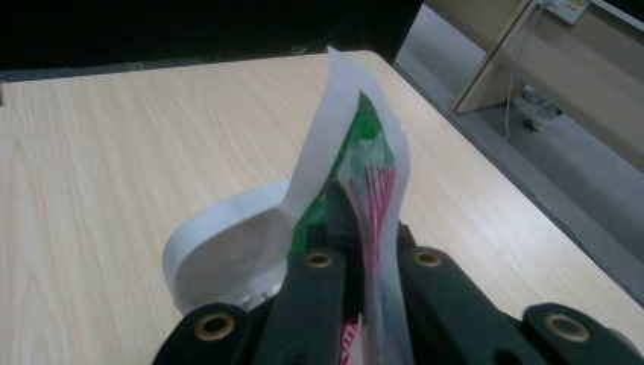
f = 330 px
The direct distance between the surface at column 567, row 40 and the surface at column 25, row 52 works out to 163.9 cm.
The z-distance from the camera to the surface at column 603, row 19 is 115.2 cm.
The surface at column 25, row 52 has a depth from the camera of 56.9 cm.
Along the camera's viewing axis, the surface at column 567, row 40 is 125.4 cm out.
